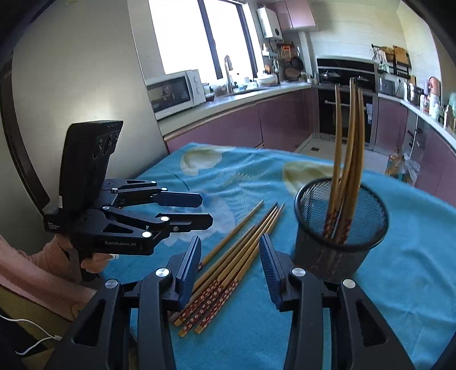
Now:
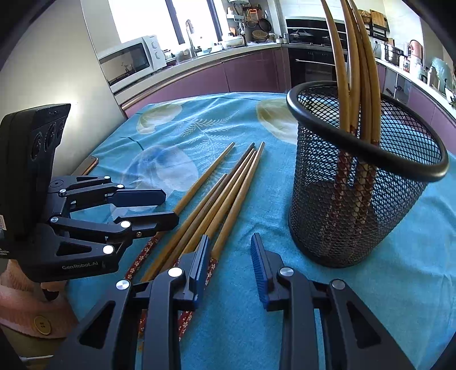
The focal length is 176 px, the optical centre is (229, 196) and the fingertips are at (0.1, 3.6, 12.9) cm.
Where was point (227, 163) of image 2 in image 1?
[257, 216]
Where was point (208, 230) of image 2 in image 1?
[236, 266]
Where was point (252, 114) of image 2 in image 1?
[279, 174]
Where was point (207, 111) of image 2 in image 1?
[244, 165]
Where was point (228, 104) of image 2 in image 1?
[261, 162]
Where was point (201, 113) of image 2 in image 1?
[239, 167]
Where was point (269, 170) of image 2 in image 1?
[284, 225]
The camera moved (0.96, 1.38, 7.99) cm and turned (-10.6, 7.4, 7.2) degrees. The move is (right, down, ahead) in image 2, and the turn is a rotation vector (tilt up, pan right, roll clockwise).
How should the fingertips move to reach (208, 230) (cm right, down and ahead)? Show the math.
In image 1: (236, 266)
Lens distortion: too large to triangulate
Estimated depth: about 13.8 cm
Right of the camera = (x - centre x) * depth / focal length = (208 - 229) * 13.8 / 176 = -1.6 cm
Down from the camera = (y - centre y) * depth / focal length = (230 - 196) * 13.8 / 176 = 2.7 cm
Offset = (right, down, depth) - fingertips = (-1.6, 2.7, 13.8) - (0.1, 3.6, 12.9) = (-1.7, -0.9, 0.9) cm
Between the fingers? maybe
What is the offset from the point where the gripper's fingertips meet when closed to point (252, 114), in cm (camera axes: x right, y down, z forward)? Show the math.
In image 1: (279, 174)
Lens distortion: too large to triangulate
Estimated depth: about 24.9 cm
Right of the camera: about 3.5 cm
Down from the camera: about -12.7 cm
Offset = (right, down, depth) - fingertips = (3.5, -12.7, 24.9) - (0.1, 3.6, 12.9) = (3.4, -16.3, 12.0) cm
Between the fingers? no
